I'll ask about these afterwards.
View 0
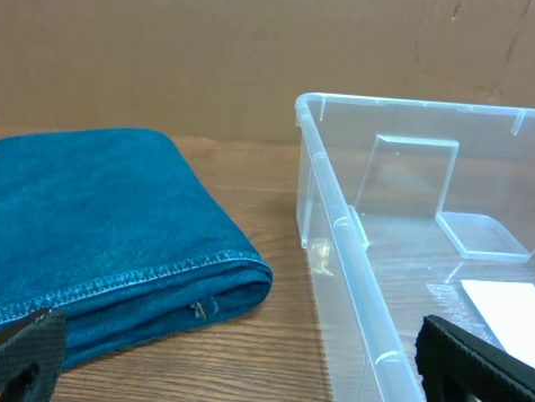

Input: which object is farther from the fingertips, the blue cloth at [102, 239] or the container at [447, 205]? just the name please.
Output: The container.
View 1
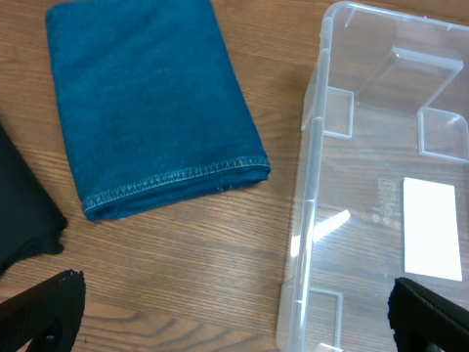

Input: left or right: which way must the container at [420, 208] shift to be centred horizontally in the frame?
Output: Left.
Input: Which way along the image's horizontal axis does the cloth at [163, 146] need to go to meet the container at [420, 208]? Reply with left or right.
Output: Right.
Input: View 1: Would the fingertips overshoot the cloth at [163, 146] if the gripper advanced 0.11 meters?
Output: No.
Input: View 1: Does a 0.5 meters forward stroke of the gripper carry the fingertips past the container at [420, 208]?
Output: Yes.
